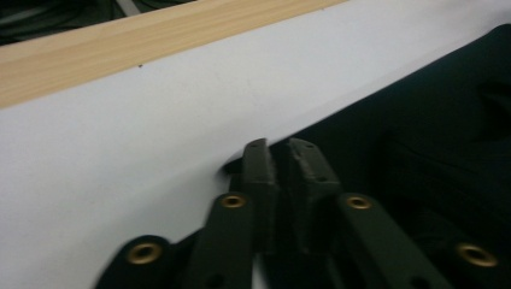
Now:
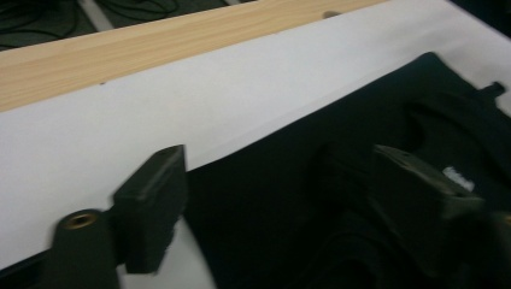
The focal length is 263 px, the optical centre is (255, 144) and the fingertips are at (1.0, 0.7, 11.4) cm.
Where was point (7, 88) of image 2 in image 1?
[50, 73]
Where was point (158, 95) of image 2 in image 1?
[198, 77]
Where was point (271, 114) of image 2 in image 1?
[322, 98]
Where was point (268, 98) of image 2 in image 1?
[317, 79]
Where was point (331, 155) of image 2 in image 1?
[396, 143]
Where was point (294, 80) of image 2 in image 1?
[346, 59]
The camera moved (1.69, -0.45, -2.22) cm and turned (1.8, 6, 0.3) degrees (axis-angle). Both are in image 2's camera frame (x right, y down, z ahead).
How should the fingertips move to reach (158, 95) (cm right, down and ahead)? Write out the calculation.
Same point in image 1: (198, 77)
Lens distortion: small
Without the rotation = (198, 77) rotated by (-1.8, -6, -0.3) degrees = (169, 84)
Parallax in x = 169 - 158 = 11 px
Pixels from centre = 169 - 255 = -86 px
Depth = (focal length * move right - pixels from centre * move ahead) / parallax = (263 * 1.69 - (-86) * (-2.22)) / 11 = (444.47 - 190.92) / 11 = 253.55 / 11 = 23.1 cm
Right of the camera = (x - centre x) * depth / focal length = (158 - 255) * 23.1 / 263 = -8.5 cm
Down from the camera = (y - centre y) * depth / focal length = (95 - 144) * 23.1 / 263 = -4.3 cm
Offset = (right, down, depth) - fingertips = (-8.5, -4.3, 23.1) - (1.0, 0.7, 11.4) = (-9.5, -5.0, 11.7) cm
Between the fingers? no
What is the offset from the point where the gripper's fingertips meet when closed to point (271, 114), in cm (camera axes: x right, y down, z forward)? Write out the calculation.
Same point in image 1: (322, 98)
Lens distortion: small
Without the rotation = (322, 98) rotated by (-1.8, -6, -0.3) degrees = (293, 107)
Parallax in x = 293 - 271 = 22 px
Pixels from centre = 293 - 255 = 38 px
Depth = (focal length * move right - pixels from centre * move ahead) / parallax = (263 * 1.69 - 38 * (-2.22)) / 22 = (444.47 - (-84.36)) / 22 = 528.83 / 22 = 24.0 cm
Right of the camera = (x - centre x) * depth / focal length = (271 - 255) * 24.0 / 263 = 1.5 cm
Down from the camera = (y - centre y) * depth / focal length = (114 - 144) * 24.0 / 263 = -2.7 cm
Offset = (right, down, depth) - fingertips = (1.5, -2.7, 24.0) - (1.0, 0.7, 11.4) = (0.5, -3.4, 12.6) cm
Between the fingers? no
